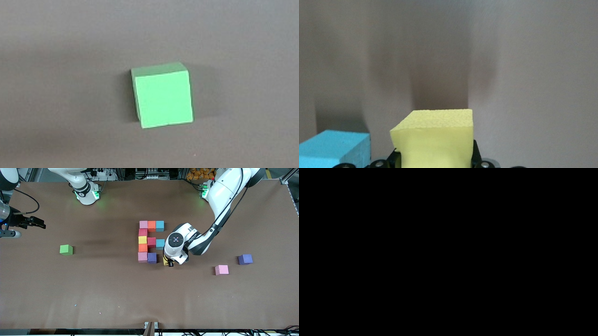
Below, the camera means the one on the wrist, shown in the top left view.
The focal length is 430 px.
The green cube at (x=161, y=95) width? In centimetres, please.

around 6.2 centimetres

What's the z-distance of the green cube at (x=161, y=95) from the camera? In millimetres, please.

around 478 millimetres

